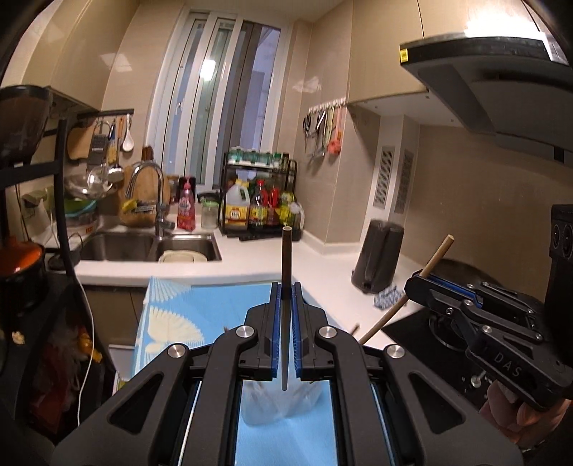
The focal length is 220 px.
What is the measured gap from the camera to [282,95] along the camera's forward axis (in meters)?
1.175

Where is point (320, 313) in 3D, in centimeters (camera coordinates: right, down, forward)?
(1.5, 3.5, 9.2)

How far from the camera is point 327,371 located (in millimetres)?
64

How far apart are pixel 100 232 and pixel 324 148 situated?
1.234m

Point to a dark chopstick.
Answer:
(285, 258)

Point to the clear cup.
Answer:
[283,402]

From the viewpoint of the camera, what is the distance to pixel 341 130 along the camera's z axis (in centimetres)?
86.7

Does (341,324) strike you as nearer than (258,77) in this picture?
Yes

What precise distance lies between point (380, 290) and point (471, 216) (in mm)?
504

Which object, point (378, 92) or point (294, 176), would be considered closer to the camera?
point (378, 92)

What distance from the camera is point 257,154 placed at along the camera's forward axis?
1.094m

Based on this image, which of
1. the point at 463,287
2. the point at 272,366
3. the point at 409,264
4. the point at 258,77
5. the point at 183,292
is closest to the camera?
the point at 272,366

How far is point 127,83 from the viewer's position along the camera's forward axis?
753 mm

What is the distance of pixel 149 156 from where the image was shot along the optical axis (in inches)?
39.70

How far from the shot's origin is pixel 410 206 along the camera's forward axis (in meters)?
0.958

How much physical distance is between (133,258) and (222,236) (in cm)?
49.7

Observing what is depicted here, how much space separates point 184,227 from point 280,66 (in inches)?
45.56

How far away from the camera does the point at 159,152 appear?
108.8 centimetres

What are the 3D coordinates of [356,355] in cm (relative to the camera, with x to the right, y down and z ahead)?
(2.3, 4.1, 6.3)
